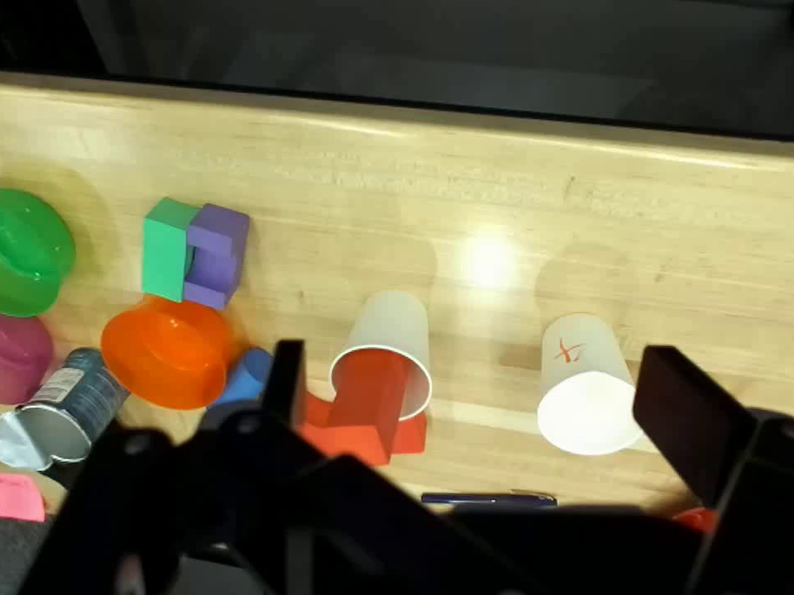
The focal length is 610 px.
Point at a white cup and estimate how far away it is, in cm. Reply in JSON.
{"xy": [587, 424], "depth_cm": 44.9}
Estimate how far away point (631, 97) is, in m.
1.361
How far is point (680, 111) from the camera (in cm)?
135.7
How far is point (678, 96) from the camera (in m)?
1.340
